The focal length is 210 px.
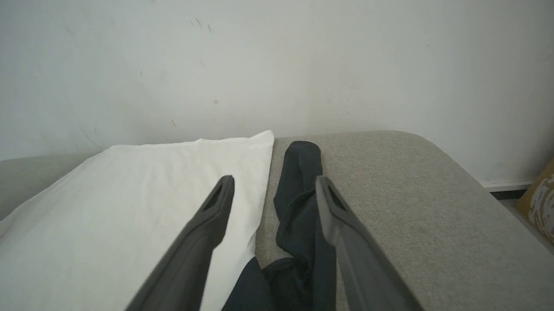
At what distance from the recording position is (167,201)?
280 millimetres

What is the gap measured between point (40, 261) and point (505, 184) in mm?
1082

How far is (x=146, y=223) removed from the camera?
250 millimetres

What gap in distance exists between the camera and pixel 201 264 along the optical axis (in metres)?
0.07

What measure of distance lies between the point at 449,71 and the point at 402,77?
103 millimetres

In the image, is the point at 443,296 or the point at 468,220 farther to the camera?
the point at 468,220

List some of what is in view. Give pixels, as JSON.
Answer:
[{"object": "brownish box", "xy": [541, 199]}]

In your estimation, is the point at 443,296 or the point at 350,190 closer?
the point at 443,296

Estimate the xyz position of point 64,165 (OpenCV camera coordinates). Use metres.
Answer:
(-0.404, 0.019, 0.392)

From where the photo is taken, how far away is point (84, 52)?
44.3 cm

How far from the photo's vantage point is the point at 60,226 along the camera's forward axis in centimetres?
25.5

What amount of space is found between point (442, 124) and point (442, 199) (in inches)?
14.51

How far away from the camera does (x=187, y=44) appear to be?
43.5 cm

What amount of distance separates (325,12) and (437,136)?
0.43 metres

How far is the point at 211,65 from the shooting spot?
1.513 feet

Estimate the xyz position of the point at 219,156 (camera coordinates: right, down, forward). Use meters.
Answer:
(-0.099, 0.002, 0.372)

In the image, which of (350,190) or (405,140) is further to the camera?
(405,140)

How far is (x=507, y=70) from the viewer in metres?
0.45
